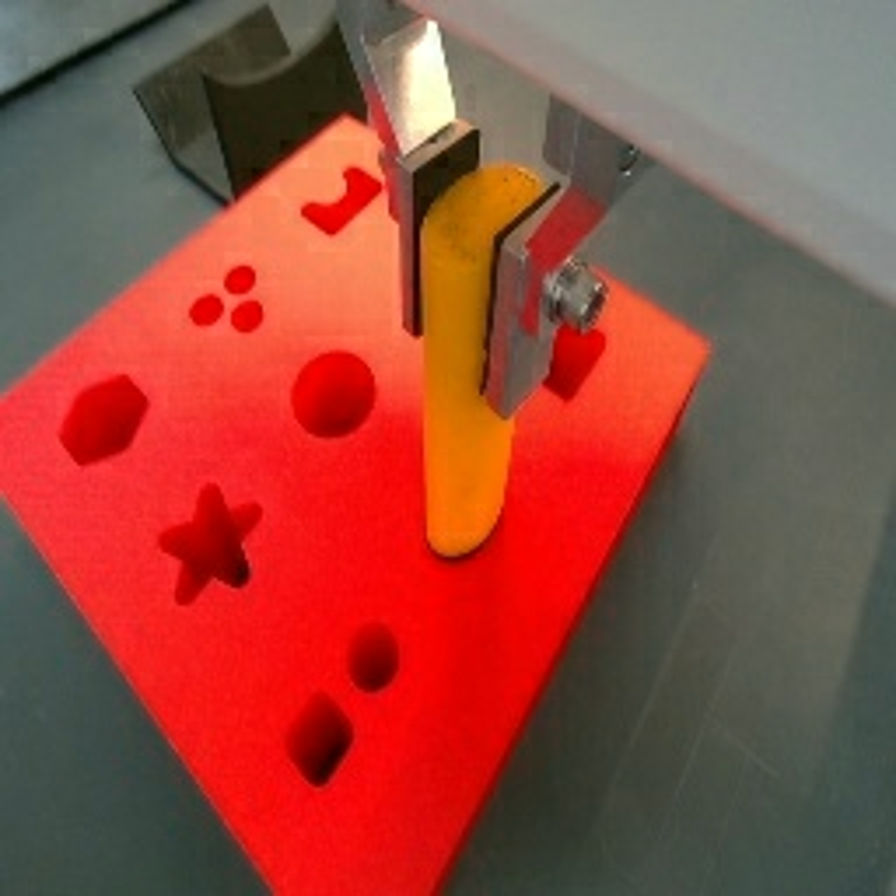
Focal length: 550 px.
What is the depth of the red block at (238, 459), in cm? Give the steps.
True size ≈ 23.4 cm
Opposite edges: (57, 351), (558, 652)
Apparent size = sqrt((558 - 57)^2 + (652 - 351)^2) = 584 px
Distance from the camera = focal length * true size / apparent size = 550 * 23.4 / 584 = 22.0 cm
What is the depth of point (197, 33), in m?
0.47
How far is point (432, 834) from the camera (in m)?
0.16
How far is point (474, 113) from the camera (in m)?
0.42
